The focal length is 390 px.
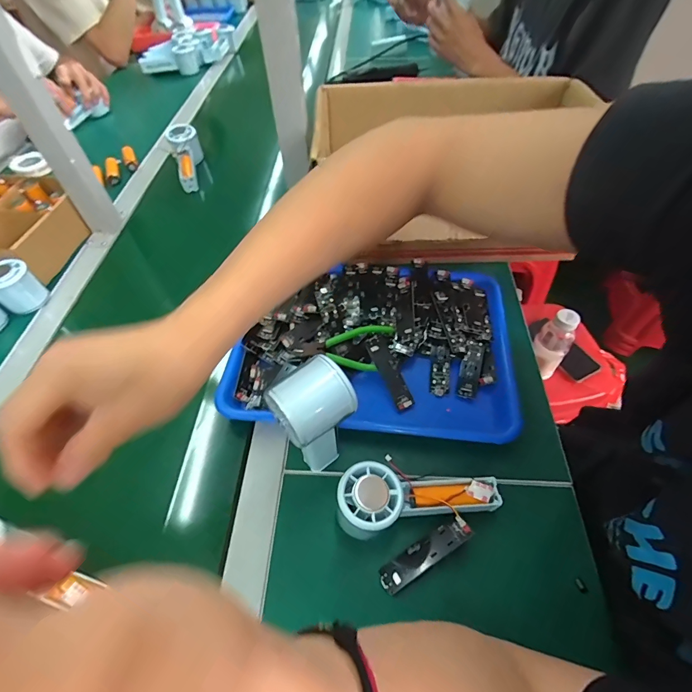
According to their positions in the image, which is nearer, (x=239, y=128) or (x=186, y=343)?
(x=186, y=343)

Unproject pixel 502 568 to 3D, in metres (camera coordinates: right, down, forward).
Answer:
(0.140, 0.200, 0.347)

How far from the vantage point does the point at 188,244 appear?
1379mm

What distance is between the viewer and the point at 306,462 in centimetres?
41.5

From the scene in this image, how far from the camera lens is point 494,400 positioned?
0.433 m

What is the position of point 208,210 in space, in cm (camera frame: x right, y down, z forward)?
(-48.8, -48.0, 137.3)

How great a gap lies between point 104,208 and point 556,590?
792mm

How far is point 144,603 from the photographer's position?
0.095 metres

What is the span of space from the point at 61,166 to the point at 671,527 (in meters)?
0.802

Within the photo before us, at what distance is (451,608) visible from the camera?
329 millimetres

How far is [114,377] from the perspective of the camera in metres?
0.225

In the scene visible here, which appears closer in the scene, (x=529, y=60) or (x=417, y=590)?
(x=417, y=590)

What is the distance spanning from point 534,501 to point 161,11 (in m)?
1.668

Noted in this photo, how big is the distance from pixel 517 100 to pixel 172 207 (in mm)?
1086

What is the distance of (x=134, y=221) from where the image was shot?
125.4 centimetres

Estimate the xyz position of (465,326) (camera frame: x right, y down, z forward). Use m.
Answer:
(0.150, -0.025, 0.484)

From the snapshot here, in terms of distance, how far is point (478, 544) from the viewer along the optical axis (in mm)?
357

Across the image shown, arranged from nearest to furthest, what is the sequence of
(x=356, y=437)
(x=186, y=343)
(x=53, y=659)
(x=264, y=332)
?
1. (x=53, y=659)
2. (x=186, y=343)
3. (x=356, y=437)
4. (x=264, y=332)

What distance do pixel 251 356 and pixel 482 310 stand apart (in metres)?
0.303

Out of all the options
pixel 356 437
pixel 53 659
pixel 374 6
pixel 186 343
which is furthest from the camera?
pixel 374 6

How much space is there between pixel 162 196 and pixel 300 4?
98.7 centimetres

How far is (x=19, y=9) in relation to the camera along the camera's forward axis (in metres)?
1.137

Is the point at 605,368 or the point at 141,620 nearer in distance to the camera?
the point at 141,620
